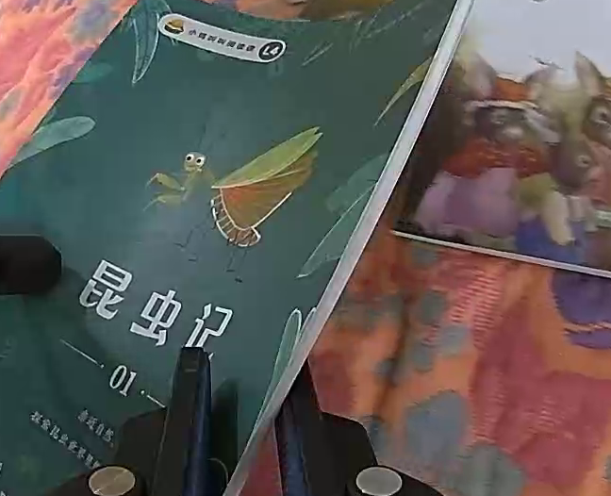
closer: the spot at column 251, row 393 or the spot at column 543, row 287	spot at column 251, row 393
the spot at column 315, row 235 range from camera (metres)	0.14
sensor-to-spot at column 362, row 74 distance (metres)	0.16
